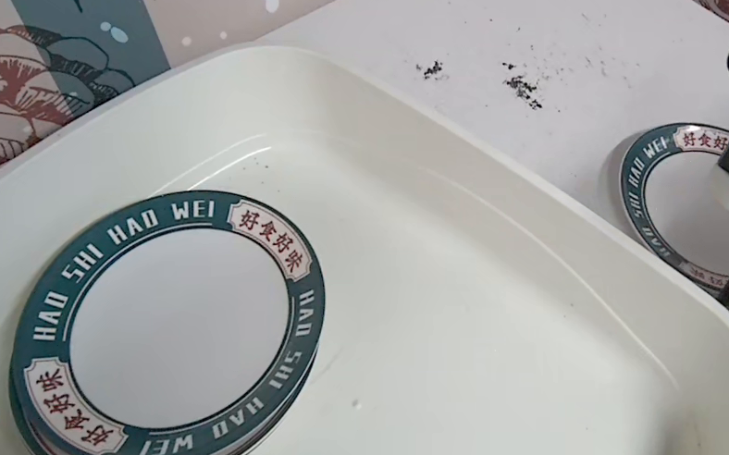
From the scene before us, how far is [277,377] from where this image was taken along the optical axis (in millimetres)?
416

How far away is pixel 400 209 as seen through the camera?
51.0 cm

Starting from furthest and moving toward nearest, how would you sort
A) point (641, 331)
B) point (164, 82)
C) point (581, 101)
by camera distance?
1. point (581, 101)
2. point (164, 82)
3. point (641, 331)

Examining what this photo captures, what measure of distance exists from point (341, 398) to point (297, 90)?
0.227m

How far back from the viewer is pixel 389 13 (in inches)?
26.16

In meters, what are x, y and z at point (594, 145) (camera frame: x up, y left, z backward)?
(0.073, -0.218, -0.555)

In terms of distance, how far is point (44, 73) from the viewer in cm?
55.7

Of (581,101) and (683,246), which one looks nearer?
(683,246)

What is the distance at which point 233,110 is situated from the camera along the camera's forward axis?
0.519 m

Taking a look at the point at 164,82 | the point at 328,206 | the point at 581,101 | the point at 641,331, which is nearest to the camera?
the point at 641,331

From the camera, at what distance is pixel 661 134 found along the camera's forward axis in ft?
1.802

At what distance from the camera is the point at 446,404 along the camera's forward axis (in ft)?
1.395

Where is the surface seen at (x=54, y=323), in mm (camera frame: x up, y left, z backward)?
(-55, 187, -448)

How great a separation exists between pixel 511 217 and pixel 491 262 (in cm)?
4.2

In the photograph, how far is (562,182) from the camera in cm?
53.1

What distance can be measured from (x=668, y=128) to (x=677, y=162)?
1.35 inches

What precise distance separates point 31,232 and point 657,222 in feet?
1.520

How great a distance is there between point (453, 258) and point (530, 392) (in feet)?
0.374

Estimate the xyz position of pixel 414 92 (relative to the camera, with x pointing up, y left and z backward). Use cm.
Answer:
(12.2, -5.2, -59.7)

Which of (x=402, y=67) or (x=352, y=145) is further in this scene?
(x=402, y=67)

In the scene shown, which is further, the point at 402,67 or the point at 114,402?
the point at 402,67

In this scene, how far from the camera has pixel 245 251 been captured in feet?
1.562

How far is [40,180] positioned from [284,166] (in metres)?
0.166
